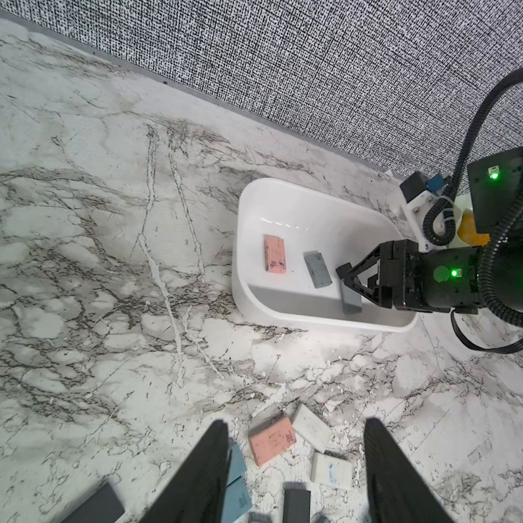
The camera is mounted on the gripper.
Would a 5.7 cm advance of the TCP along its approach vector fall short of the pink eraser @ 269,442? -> yes
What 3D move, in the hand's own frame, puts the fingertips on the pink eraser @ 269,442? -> Using the gripper's own axes, the move from the fingertips to the pink eraser @ 269,442 is 2.1 cm left, 17.8 cm down and 11.6 cm forward.
